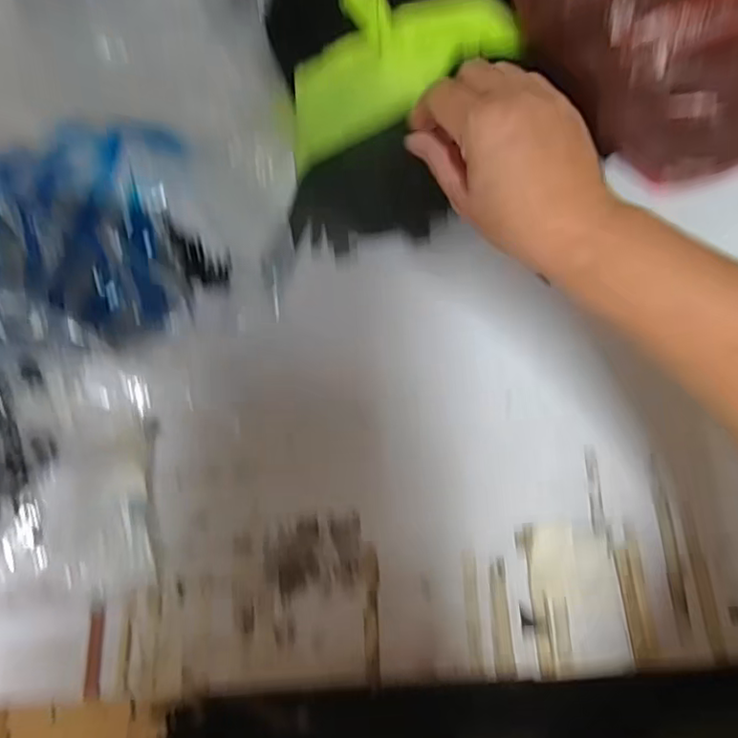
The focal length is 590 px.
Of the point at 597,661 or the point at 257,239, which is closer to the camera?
the point at 597,661

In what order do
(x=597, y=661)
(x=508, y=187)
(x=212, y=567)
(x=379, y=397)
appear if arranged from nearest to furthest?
(x=508, y=187)
(x=597, y=661)
(x=212, y=567)
(x=379, y=397)

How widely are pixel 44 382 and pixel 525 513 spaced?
0.346 metres

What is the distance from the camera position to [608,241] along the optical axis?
0.282m

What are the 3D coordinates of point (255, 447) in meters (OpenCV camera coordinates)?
(-0.085, 0.060, 0.447)

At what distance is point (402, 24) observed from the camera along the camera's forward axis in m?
0.462

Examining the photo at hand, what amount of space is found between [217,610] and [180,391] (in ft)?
0.528

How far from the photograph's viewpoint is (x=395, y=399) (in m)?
0.461

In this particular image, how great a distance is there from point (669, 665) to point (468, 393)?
23.1 centimetres

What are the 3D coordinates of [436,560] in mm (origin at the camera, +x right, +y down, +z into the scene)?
(48, 137, 412)

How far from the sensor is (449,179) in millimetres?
341

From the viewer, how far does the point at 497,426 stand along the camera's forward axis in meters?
0.444

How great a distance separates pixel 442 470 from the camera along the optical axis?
1.435 feet

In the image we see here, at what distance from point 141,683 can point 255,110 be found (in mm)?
461

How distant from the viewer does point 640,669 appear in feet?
1.239

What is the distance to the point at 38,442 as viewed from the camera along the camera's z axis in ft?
1.432

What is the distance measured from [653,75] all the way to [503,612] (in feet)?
1.289

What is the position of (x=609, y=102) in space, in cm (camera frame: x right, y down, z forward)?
(18.6, -20.5, 45.9)

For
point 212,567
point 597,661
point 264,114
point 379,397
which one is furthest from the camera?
point 264,114

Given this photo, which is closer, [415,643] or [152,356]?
[415,643]

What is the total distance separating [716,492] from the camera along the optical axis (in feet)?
1.344

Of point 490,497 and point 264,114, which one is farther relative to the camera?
point 264,114
